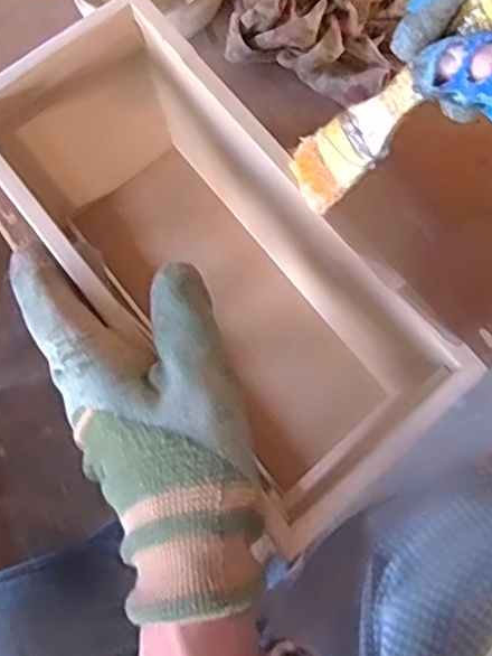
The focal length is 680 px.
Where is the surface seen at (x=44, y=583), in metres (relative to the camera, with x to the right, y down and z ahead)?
(-0.134, 0.164, 0.506)

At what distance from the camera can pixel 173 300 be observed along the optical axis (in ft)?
1.03

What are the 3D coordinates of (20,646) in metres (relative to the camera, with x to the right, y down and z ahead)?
(-0.131, 0.180, 0.449)

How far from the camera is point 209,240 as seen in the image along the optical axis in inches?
21.34

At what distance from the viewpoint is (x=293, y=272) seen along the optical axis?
534mm

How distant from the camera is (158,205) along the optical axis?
0.55m

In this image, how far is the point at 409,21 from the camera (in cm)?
25.6

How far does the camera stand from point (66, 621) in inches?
19.15

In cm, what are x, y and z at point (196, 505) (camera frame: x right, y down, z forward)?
(-1.8, 6.5, 28.3)

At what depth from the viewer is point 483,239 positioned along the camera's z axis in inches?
21.33

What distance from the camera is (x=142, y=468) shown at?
0.29 meters

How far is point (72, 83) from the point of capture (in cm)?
39.3
